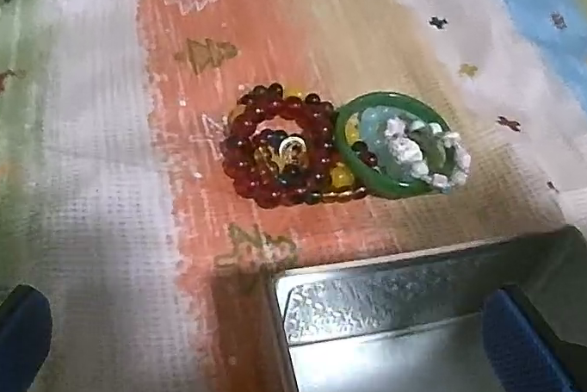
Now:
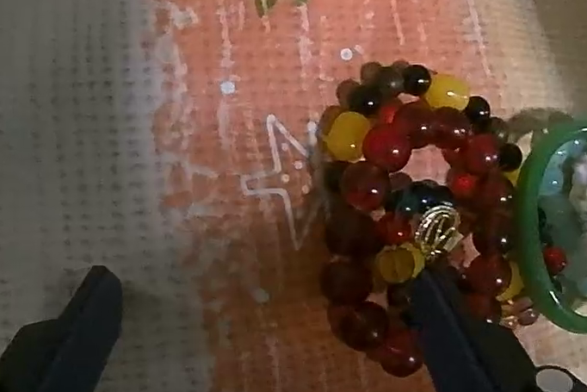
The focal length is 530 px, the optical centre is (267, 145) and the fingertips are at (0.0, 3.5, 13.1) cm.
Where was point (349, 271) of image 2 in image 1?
[245, 168]
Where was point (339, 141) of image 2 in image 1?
[234, 119]
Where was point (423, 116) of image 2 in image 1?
[277, 102]
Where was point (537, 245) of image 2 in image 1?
[352, 151]
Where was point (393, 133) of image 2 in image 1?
[260, 109]
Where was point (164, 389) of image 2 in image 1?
[149, 210]
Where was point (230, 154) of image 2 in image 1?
[184, 128]
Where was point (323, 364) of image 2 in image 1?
[231, 203]
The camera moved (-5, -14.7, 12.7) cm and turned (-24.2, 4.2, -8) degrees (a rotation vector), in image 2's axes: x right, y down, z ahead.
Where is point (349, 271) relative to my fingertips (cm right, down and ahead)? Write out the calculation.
In image 1: (245, 168)
Lens distortion: small
With the camera's turn undone = (245, 168) rotated by (24.2, -4.2, 8) degrees = (216, -73)
Shift in y = -73 - 271 = -344 px
Pixels from centre = -73 - 145 = -218 px
Depth = (focal length × move down - pixels from centre × move ahead) / shift = (530 × (-14.7) - (-218) × 12.7) / (-344) = (-7791 - (-2768.6)) / (-344) = -5022.4 / (-344) = 14.6 cm
Right of the camera = (x - centre x) × depth / focal length = (349 - 267) × 14.6 / 530 = 2.3 cm
Down from the camera = (y - centre y) × depth / focal length = (271 - 145) × 14.6 / 530 = 3.5 cm
From the fingertips = (right, down, depth) - fingertips = (2.3, 3.5, 14.6) - (0.0, 3.5, 13.1) = (2.3, 0.0, 1.5) cm
Is that point where the fingertips would close? maybe
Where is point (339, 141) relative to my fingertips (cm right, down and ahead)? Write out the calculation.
In image 1: (234, 119)
Lens distortion: small
With the camera's turn undone = (234, 119) rotated by (24.2, -4.2, 8) degrees = (209, -134)
Shift in y = -134 - 141 = -275 px
Pixels from centre = -134 - 145 = -279 px
Depth = (focal length × move down - pixels from centre × move ahead) / shift = (530 × (-14.7) - (-279) × 12.7) / (-275) = (-7791 - (-3543.3)) / (-275) = -4247.7 / (-275) = 15.4 cm
Right of the camera = (x - centre x) × depth / focal length = (339 - 267) × 15.4 / 530 = 2.1 cm
Down from the camera = (y - centre y) × depth / focal length = (141 - 145) × 15.4 / 530 = -0.1 cm
From the fingertips = (right, down, depth) - fingertips = (2.1, -0.1, 15.4) - (0.0, 3.5, 13.1) = (2.1, -3.6, 2.3) cm
Is that point where the fingertips would close? no
